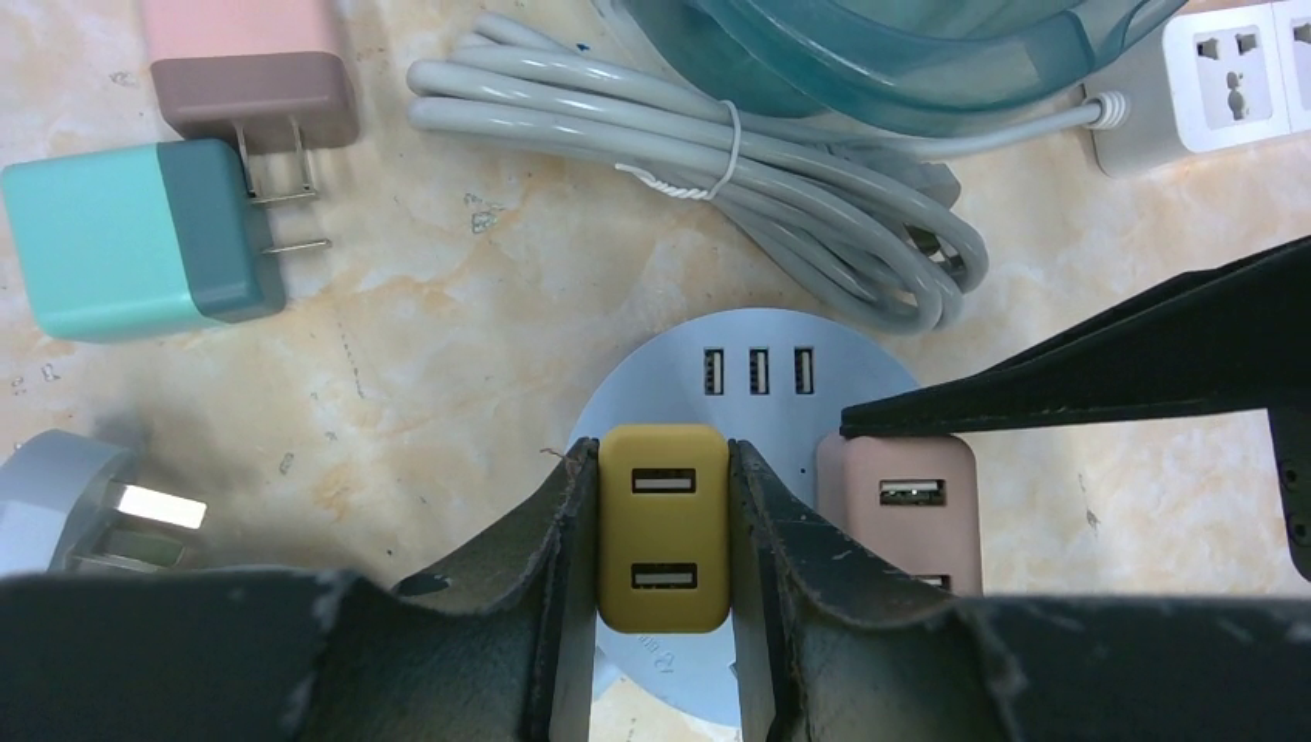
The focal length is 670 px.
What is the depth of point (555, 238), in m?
0.201
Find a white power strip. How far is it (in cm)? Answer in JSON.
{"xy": [1222, 79], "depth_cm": 23.4}
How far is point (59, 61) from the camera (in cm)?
16.9
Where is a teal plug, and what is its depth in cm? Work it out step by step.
Location: (132, 238)
Edges: (129, 148), (157, 335)
Apparent span = sqrt((157 - 129)^2 + (335 - 148)^2) = 189 px
True span: about 4.2 cm
Distance from the camera = focal length * true span / apparent span = 670 * 4.2 / 189 = 14.9 cm
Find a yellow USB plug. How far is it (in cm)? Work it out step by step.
Location: (662, 527)
Edges: (664, 425), (664, 633)
Apparent span = 633 - 425 = 208 px
True span: about 3.9 cm
Distance from the camera = focal length * true span / apparent span = 670 * 3.9 / 208 = 12.6 cm
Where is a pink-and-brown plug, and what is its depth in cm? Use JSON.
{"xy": [249, 70], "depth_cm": 15.7}
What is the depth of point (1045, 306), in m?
0.250
